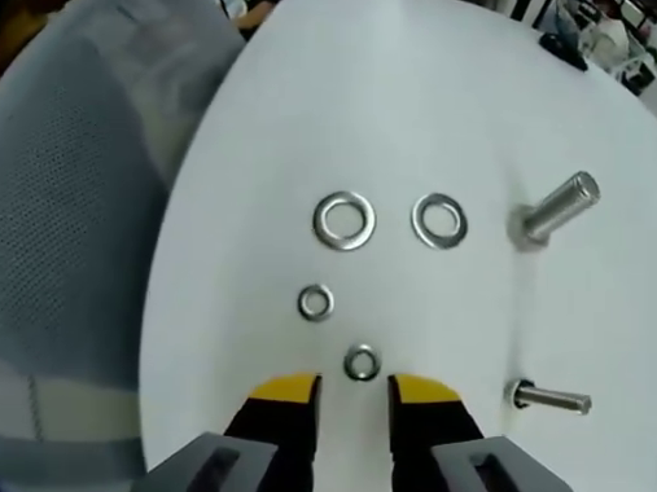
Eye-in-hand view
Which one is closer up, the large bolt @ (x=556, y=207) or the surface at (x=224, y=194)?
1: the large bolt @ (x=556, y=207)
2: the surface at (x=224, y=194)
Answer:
1: the large bolt @ (x=556, y=207)
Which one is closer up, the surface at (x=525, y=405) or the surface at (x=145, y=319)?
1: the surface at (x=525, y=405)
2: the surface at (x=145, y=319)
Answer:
1: the surface at (x=525, y=405)
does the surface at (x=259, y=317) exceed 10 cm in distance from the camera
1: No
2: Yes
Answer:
2: Yes
